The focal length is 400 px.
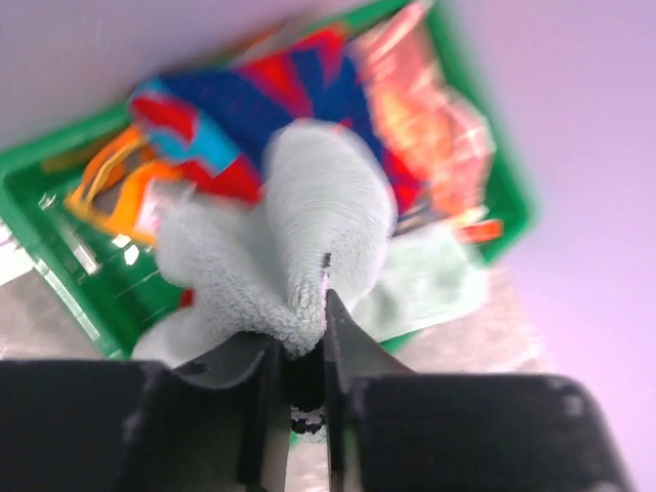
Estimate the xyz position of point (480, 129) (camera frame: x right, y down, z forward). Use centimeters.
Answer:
(14.7, -11.4, 38.1)

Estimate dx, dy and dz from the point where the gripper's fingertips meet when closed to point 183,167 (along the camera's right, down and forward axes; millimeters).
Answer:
(-81, -67, 95)

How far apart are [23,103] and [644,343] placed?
50.5cm

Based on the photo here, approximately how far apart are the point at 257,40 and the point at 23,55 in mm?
137

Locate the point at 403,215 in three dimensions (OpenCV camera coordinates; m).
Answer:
(0.062, -0.027, 0.326)

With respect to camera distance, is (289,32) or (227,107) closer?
(227,107)

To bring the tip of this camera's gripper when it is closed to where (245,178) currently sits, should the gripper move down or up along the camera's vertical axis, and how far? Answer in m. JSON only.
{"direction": "up", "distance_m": 0.061}

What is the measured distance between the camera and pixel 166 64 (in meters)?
0.230

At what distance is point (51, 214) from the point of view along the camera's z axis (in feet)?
0.868

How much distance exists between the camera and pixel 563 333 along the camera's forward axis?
0.443m

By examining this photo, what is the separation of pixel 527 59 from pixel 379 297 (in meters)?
0.230

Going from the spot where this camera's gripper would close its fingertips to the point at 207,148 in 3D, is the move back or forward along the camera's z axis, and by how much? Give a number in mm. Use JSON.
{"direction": "forward", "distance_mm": 89}

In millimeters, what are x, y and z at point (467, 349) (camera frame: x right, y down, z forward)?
(156, 110, 440)

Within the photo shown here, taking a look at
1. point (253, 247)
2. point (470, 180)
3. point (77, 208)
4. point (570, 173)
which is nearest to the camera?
point (253, 247)

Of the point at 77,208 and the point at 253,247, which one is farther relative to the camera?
the point at 77,208

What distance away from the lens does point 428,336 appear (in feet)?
1.369

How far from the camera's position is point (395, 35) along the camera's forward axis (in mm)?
345

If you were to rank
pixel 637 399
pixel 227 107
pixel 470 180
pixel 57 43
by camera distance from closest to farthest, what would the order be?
pixel 57 43 < pixel 227 107 < pixel 470 180 < pixel 637 399

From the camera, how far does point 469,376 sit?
0.110 ft

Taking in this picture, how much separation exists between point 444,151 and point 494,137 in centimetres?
5.4

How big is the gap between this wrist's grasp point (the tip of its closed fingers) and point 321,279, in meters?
0.031

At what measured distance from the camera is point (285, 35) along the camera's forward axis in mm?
259

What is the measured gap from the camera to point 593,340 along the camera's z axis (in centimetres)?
41.5

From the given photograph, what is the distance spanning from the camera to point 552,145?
0.346 m

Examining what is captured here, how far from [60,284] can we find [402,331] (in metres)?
0.239

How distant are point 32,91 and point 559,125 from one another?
14.37 inches

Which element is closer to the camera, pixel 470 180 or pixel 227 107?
pixel 227 107
